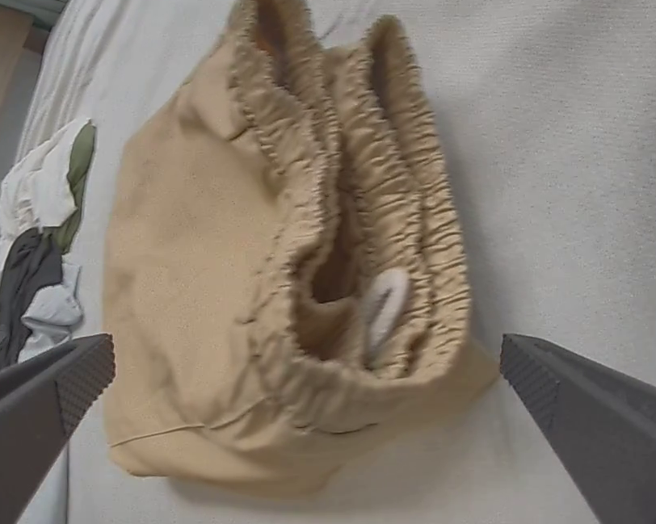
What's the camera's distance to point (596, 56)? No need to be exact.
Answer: Roughly 11 cm.
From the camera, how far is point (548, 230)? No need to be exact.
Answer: Roughly 13 cm.
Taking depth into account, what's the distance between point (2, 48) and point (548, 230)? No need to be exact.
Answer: Roughly 147 cm.
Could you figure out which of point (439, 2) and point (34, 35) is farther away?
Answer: Point (34, 35).
